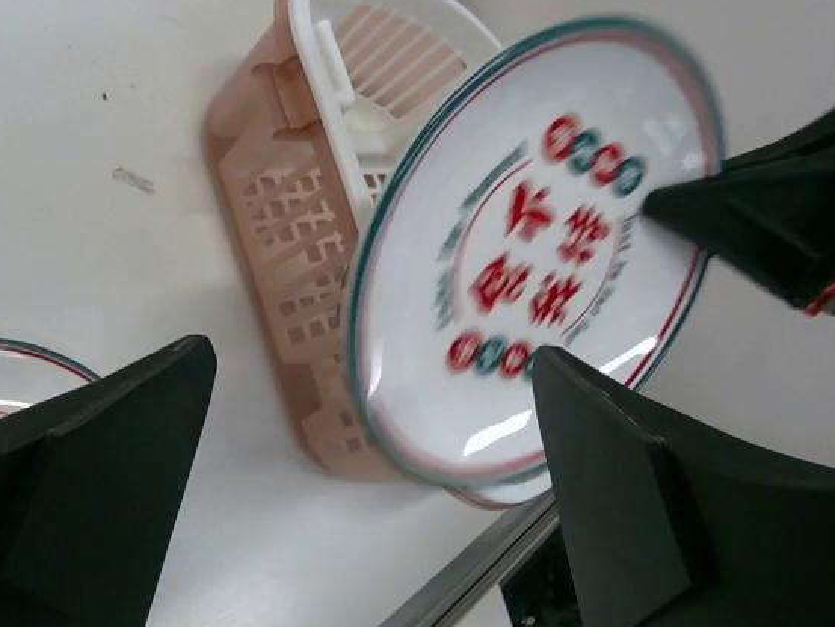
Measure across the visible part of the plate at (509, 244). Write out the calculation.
True size ≈ 19.2 cm
Edge pixels: (405, 468), (666, 34)
Apparent size = √((666 - 405)² + (468 - 34)²) = 506 px
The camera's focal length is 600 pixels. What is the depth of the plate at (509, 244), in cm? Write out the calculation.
Distance = focal length × true size / apparent size = 600 × 19.2 / 506 = 22.8 cm
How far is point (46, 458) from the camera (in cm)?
8.1
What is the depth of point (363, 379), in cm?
20.3
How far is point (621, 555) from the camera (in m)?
0.09
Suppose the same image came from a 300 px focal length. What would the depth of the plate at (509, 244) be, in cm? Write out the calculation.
Distance = focal length × true size / apparent size = 300 × 19.2 / 506 = 11.4 cm
